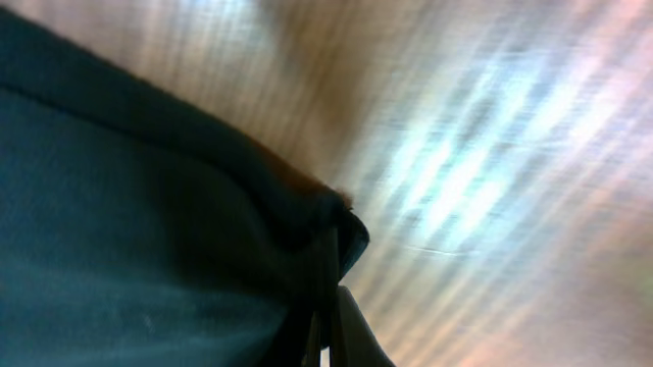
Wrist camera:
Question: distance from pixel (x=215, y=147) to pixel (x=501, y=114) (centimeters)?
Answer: 7.3

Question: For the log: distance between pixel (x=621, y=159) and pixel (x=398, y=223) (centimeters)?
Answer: 6.3

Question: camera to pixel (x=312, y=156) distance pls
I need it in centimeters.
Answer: 8.7

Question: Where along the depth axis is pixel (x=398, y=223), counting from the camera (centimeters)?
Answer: 9.8

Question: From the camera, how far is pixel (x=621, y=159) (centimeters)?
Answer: 8.9

